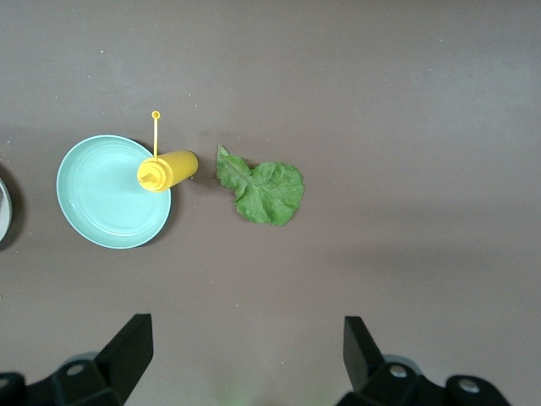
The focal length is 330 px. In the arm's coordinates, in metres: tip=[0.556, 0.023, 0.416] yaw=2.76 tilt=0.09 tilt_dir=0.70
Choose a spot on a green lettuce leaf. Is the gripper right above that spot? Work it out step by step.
Green lettuce leaf: at (269, 190)
Where the gripper would land: (273, 193)
Offset right in the picture ≈ -0.008 m
Offset up in the picture ≈ 0.004 m
Picture right, in the arm's axes = (cos(yaw), sin(yaw)) = (cos(2.76), sin(2.76)) = (-0.928, 0.372)
Picture up, in the arm's axes = (-sin(yaw), cos(yaw)) = (-0.372, -0.928)
Move = offset right · picture right + offset up · picture up = -0.008 · (-0.928, 0.372) + 0.004 · (-0.372, -0.928) = (0.006, -0.007) m
Target = tip + move = (0.556, 0.023) + (0.006, -0.007) = (0.562, 0.016) m
Length of the move = √(0.006² + (-0.007)²) = 0.009 m
Lined up (within 0.02 m)? 0.009 < 0.02, so yes
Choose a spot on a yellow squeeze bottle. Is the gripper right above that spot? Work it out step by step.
Yellow squeeze bottle: at (161, 172)
Where the gripper would land: (273, 193)
Offset right in the picture ≈ -0.142 m
Offset up in the picture ≈ 0.050 m
Picture right, in the arm's axes = (cos(yaw), sin(yaw)) = (cos(2.76), sin(2.76)) = (-0.928, 0.372)
Picture up, in the arm's axes = (-sin(yaw), cos(yaw)) = (-0.372, -0.928)
Move = offset right · picture right + offset up · picture up = -0.142 · (-0.928, 0.372) + 0.050 · (-0.372, -0.928) = (0.113, -0.099) m
Target = tip + move = (0.556, 0.023) + (0.113, -0.099) = (0.669, -0.076) m
Length of the move = √(0.113² + (-0.099)²) = 0.150 m
Lined up (within 0.02 m)? 0.150 ≥ 0.02, so no
